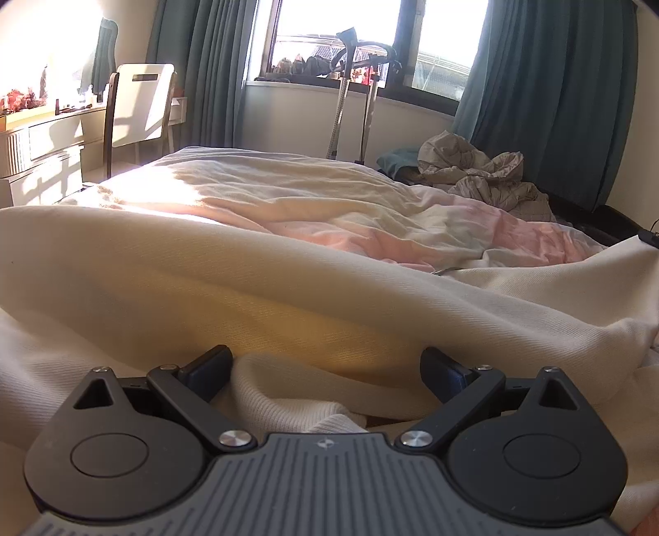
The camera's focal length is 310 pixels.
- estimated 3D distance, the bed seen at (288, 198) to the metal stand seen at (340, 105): 1031 mm
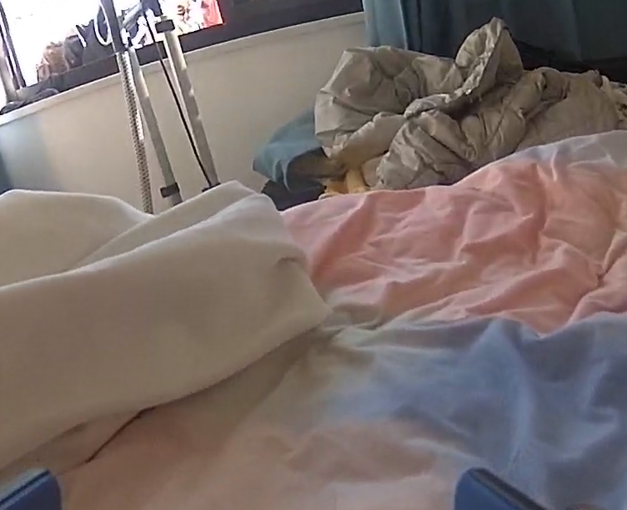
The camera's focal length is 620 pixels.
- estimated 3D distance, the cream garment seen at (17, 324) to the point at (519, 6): 1612 mm
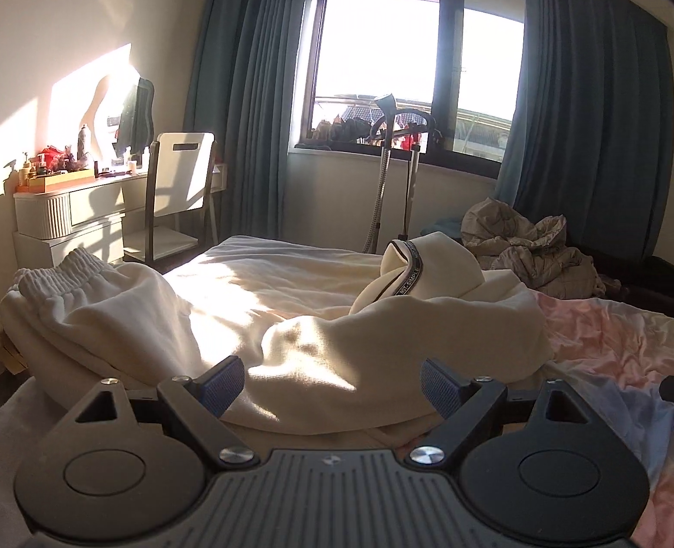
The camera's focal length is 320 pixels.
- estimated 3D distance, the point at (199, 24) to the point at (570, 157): 2354 mm
